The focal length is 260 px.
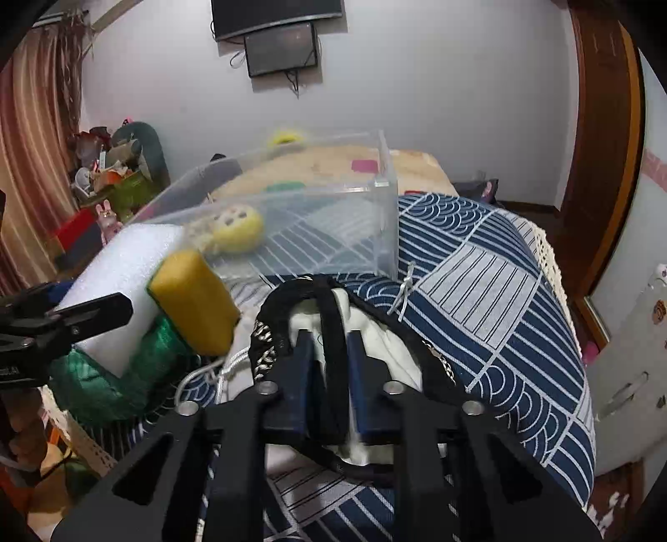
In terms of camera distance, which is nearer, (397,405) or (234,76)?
(397,405)

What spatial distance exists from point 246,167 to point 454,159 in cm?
156.2

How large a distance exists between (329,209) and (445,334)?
0.108m

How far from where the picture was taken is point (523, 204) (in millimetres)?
1515

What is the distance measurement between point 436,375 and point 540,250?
0.731ft

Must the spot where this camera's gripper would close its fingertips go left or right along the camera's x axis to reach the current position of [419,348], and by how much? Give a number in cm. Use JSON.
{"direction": "right", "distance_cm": 4.3}

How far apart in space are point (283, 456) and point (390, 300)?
117mm

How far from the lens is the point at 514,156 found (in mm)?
1295

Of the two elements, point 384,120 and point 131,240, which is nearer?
point 131,240

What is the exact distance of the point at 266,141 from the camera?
139.1 cm

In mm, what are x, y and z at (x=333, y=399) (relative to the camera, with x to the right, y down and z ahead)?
(2, 47, 91)

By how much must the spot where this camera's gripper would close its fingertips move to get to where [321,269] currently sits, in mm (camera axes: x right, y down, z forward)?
(-6, -42, 69)

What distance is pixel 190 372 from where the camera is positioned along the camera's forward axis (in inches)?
6.01

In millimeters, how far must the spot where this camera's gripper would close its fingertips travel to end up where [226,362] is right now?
69

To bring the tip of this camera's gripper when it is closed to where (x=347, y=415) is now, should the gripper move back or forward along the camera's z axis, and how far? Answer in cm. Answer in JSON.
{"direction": "back", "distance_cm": 4.2}

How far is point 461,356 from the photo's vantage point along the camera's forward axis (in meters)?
0.136

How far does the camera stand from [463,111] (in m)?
1.166

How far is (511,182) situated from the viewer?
142.6cm

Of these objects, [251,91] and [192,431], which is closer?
[192,431]

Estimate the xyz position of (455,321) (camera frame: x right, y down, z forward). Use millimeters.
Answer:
(84, 29, 152)

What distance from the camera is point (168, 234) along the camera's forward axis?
0.163m

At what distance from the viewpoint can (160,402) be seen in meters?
0.140

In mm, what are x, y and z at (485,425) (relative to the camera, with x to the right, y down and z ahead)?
(45, 42, 54)

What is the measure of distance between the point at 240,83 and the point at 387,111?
2.877ft

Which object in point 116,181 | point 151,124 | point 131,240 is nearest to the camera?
point 131,240

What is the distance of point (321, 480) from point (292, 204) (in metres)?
0.160

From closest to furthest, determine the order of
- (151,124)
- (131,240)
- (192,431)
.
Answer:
(192,431), (131,240), (151,124)
